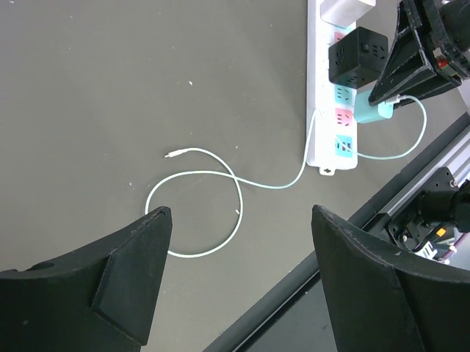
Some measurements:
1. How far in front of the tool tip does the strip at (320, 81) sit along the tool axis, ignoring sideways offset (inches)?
12.1
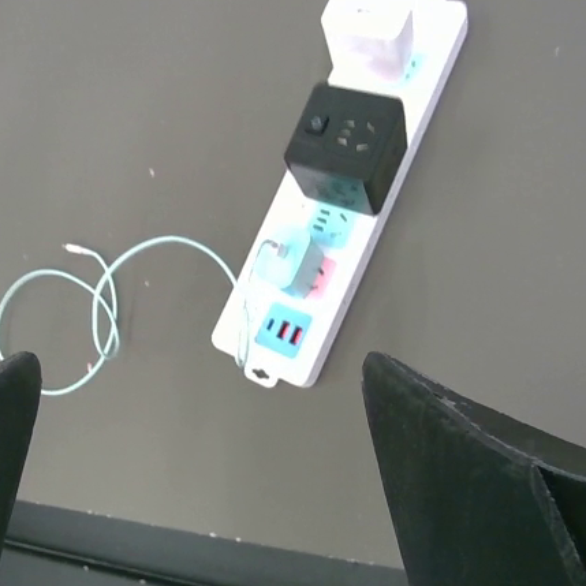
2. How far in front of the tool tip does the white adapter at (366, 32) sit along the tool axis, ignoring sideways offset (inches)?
10.7
